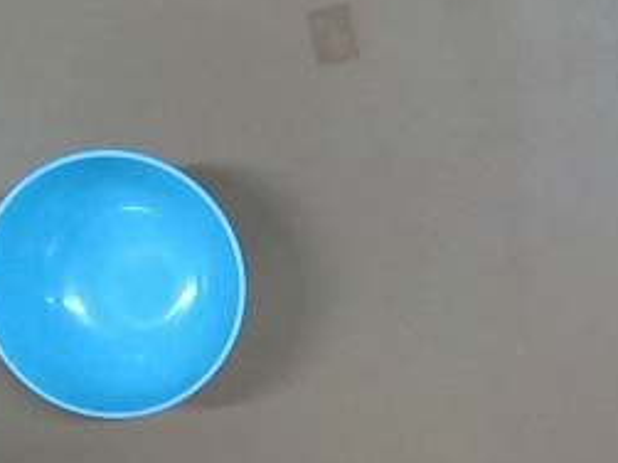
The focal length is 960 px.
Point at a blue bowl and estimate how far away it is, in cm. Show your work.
Location: (109, 267)
Edge pixels: (112, 151), (112, 417)
Span in pixels = 417 - 151 = 266 px
Physical span ~ 13.5 cm
Depth = focal length * physical span / span in pixels = 960 * 13.5 / 266 = 48.7 cm
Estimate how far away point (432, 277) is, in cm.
53.5
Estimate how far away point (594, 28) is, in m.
0.518
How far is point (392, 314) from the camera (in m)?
0.537
